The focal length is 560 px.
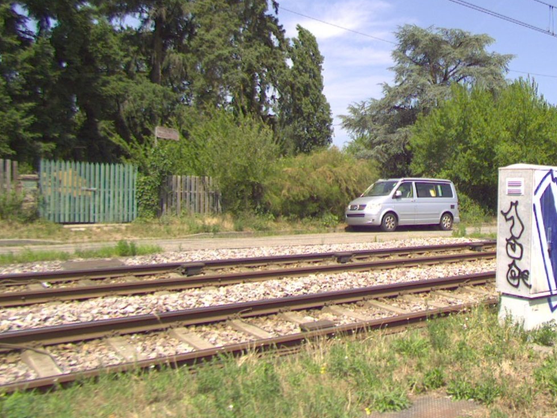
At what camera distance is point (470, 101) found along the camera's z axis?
26.6 meters

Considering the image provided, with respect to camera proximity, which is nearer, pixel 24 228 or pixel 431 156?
pixel 24 228

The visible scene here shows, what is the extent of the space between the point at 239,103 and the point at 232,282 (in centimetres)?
1276

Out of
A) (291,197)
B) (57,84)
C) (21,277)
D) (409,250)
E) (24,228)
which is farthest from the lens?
(57,84)

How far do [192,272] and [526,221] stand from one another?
6.33 m

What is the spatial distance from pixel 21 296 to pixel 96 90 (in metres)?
18.3

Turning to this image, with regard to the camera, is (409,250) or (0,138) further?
(0,138)

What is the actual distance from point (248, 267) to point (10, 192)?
9.03 meters

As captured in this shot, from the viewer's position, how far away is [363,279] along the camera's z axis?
27.9ft

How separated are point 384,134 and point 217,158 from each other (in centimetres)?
2646

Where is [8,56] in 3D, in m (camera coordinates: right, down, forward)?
(-9.21, -5.15, 21.41)

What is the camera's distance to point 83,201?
18657mm

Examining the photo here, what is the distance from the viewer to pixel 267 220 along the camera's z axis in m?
19.8

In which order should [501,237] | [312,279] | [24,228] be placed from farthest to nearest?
[24,228] → [312,279] → [501,237]

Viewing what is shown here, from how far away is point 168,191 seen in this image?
64.5 ft

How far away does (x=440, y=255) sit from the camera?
11.0 m

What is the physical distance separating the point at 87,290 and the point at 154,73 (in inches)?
1039

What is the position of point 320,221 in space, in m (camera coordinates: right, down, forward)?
(1.57, 0.42, 20.57)

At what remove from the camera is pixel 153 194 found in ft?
63.2

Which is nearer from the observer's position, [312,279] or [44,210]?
[312,279]

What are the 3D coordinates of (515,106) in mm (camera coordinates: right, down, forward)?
(11708, -4896, 26358)

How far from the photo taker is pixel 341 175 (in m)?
20.8

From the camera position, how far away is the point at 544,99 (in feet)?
87.2
